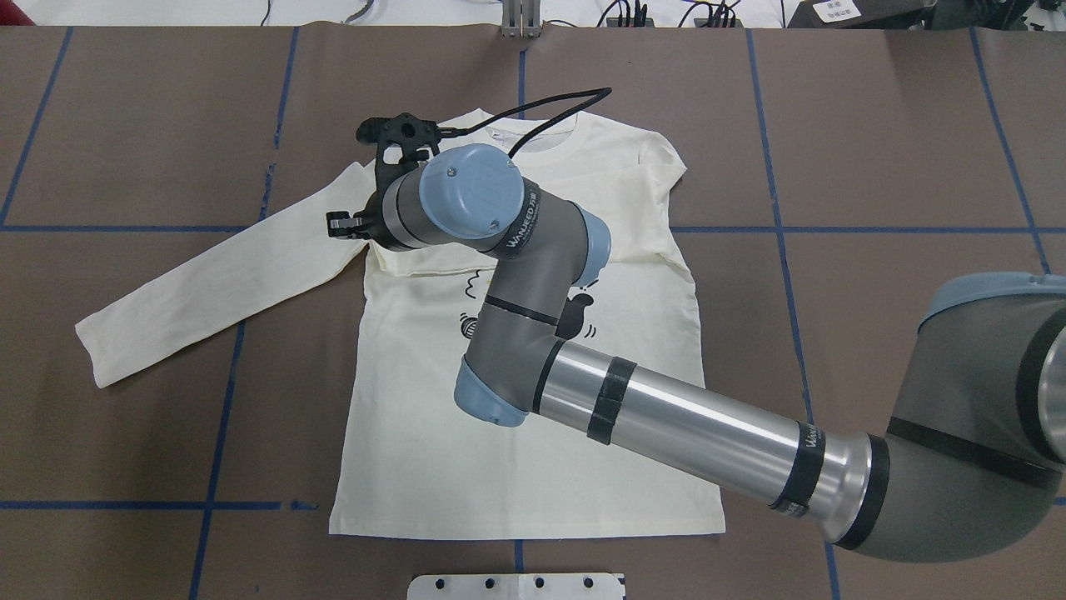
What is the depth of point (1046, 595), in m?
0.73
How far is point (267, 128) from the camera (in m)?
0.96
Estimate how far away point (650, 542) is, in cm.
74.1
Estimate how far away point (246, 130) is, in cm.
95.8
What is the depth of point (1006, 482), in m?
0.42
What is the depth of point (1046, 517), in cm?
42.4
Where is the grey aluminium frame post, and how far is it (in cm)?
(521, 19), 98.9 cm
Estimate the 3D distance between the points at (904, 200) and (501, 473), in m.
0.76
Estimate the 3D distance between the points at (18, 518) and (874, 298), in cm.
119.7
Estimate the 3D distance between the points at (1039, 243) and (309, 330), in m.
1.11
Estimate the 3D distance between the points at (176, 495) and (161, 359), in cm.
18.9
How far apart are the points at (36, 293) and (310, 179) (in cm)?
42.0
